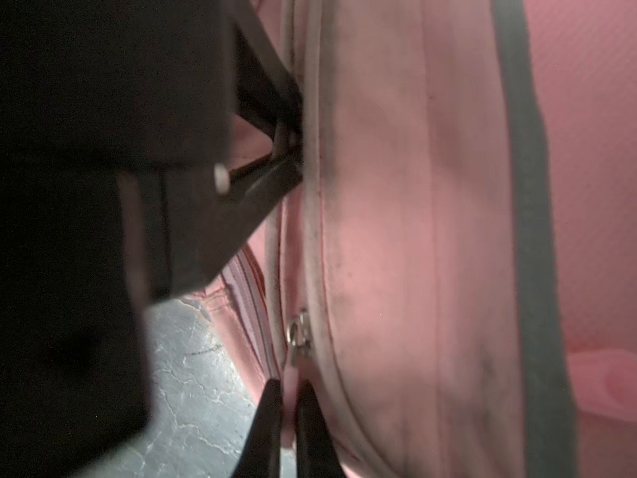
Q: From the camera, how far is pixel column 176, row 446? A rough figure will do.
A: approx. 17 cm
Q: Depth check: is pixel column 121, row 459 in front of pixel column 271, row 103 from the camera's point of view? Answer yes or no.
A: no
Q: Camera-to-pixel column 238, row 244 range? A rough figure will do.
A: approx. 6 cm
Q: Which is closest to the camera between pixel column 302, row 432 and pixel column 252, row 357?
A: pixel column 302, row 432
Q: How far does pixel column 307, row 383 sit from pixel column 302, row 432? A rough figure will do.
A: approx. 2 cm
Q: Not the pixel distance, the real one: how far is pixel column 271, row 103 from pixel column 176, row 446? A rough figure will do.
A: approx. 21 cm
